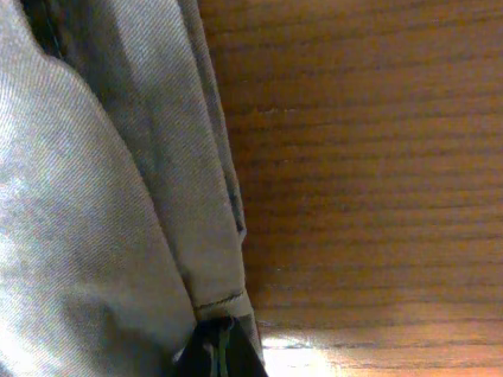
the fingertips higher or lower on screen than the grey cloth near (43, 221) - Lower.
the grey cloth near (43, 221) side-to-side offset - 4.1 centimeters left.
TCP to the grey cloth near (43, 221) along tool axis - 0.9 centimeters.
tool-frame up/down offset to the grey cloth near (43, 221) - 3.1 centimeters up.
